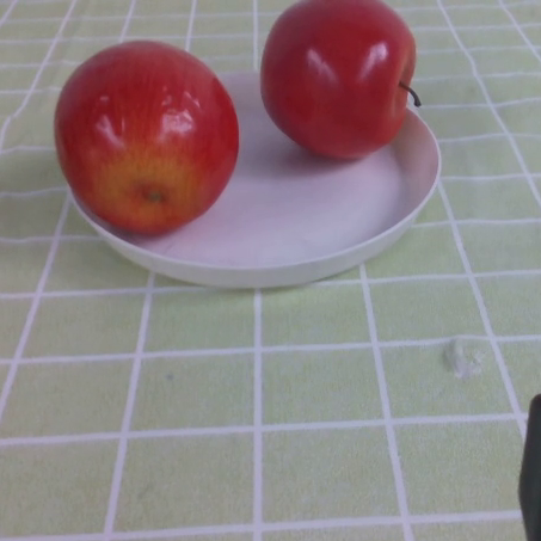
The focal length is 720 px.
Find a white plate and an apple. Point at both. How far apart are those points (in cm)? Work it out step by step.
White plate: pixel (297, 217), depth ≈ 36.1 cm
Apple: pixel (147, 122), depth ≈ 29.7 cm
Offset across the image ≈ 6.9 cm
Depth offset = 36.1 - 29.7 = 6.4 cm
Straight-line distance = √(offset across the image² + depth offset²) = √(6.9² + 6.4²) = 9.4 cm
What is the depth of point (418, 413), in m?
0.274
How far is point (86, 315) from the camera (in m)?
0.316
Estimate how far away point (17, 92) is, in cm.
47.1
